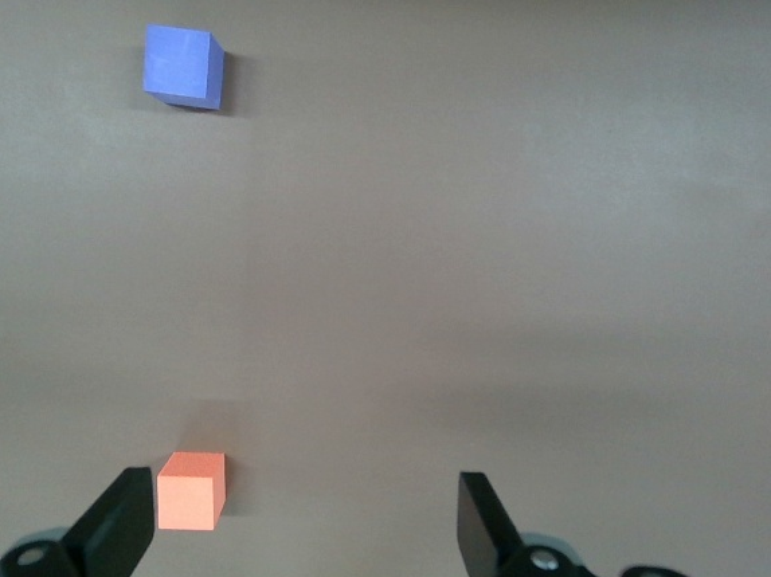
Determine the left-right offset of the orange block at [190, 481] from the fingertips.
It comes to 15.2 centimeters left.

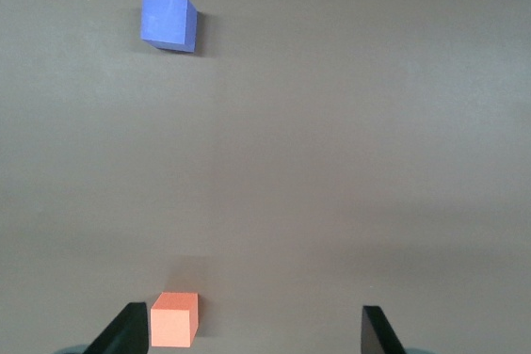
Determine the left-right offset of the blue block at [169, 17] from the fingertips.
It comes to 13.5 centimeters left.

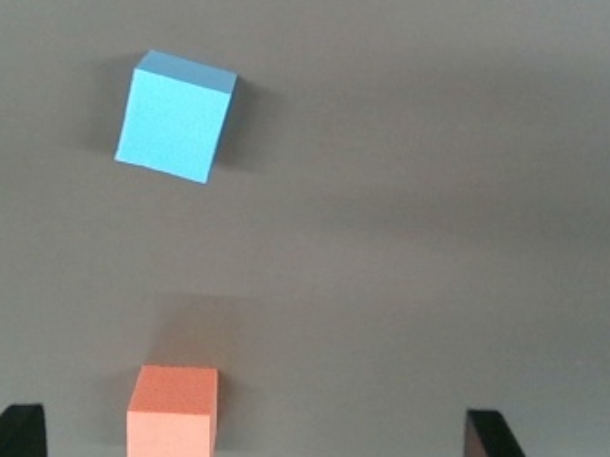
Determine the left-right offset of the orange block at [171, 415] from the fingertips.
It comes to 8.5 centimeters left.

